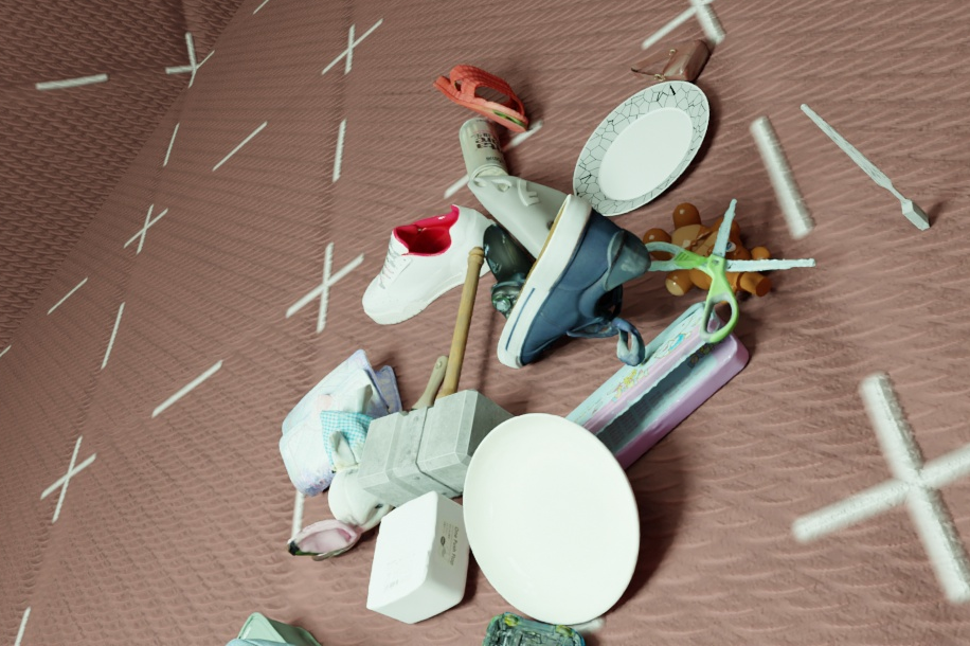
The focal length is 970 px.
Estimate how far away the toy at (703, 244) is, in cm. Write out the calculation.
Edges: (654, 254), (773, 254)
Real size across the line of sight: about 11.3 cm
Size in the image = 773 - 654 = 119 px
Distance = focal length * real size / size in the image = 970 * 11.3 / 119 = 92.1 cm
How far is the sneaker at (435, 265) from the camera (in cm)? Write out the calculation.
Edges: (455, 205), (391, 324)
Real size across the line of sight: about 17.6 cm
Size in the image = sqrt((455 - 391)^2 + (324 - 205)^2) = 135 px
Distance = focal length * real size / size in the image = 970 * 17.6 / 135 = 126.5 cm
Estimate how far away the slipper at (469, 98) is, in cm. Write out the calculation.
Edges: (437, 78), (530, 123)
Real size across the line of sight: about 14.8 cm
Size in the image = sqrt((530 - 437)^2 + (123 - 78)^2) = 103 px
Distance = focal length * real size / size in the image = 970 * 14.8 / 103 = 139.4 cm
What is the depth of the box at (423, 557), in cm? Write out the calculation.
Edges: (417, 497), (417, 622)
Real size across the line of sight: about 12.6 cm
Size in the image = 622 - 497 = 125 px
Distance = focal length * real size / size in the image = 970 * 12.6 / 125 = 97.8 cm
